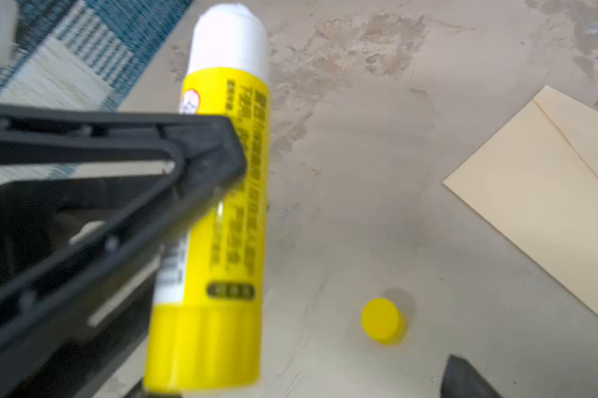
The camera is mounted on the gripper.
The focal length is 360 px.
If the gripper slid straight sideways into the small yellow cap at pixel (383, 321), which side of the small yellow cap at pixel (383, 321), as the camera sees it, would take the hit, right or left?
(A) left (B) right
A
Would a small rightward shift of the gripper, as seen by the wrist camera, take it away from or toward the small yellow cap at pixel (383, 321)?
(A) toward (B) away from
A
